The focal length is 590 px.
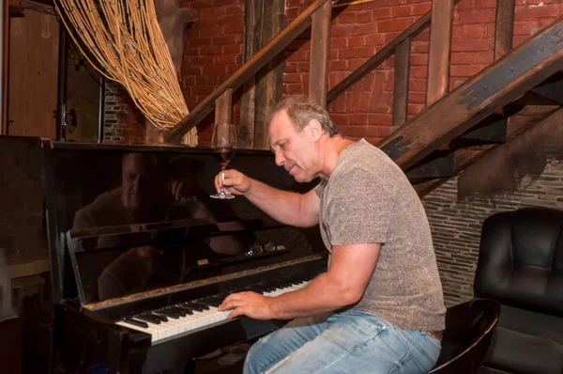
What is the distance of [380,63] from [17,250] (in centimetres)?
276

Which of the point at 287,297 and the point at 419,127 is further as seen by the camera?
the point at 419,127

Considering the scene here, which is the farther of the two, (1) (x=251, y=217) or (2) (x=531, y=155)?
(2) (x=531, y=155)

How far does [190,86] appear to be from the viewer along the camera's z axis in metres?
4.85

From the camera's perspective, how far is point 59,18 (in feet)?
16.2

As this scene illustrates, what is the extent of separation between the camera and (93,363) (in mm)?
1600

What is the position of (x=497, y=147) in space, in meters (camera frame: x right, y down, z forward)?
(1.26, -0.23, 3.44)

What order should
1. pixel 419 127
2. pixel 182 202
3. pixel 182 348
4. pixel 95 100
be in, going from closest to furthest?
pixel 182 348 < pixel 182 202 < pixel 419 127 < pixel 95 100

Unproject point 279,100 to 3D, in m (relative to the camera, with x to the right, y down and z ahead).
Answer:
(-0.02, -0.63, 4.26)

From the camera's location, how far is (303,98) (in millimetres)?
1894

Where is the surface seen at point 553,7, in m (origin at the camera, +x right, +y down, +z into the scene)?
(1.47, -0.97, 3.20)

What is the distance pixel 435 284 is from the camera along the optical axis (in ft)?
5.78

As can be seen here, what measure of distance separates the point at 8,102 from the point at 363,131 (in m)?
2.78

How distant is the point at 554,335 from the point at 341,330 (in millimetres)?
1572

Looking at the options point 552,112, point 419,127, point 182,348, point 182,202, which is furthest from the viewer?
point 552,112

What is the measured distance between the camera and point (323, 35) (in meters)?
2.89

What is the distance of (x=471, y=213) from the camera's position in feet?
11.6

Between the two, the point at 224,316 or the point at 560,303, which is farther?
the point at 560,303

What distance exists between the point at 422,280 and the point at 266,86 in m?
2.77

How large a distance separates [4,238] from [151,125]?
233cm

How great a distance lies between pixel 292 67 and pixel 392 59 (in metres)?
0.79

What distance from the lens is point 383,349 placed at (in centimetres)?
170

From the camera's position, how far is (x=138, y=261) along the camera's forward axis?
1.85 meters
